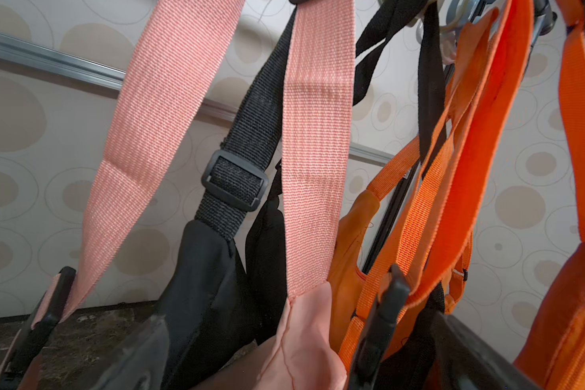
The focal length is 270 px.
1. Along the hand's up/down axis, how far is the strap at pixel (322, 63) from the gripper's pointing line? [cm] A rough figure will do. Use signs: + is down.
-8
2. Does the strap at pixel (322, 63) lie left or right of the jaws?
right
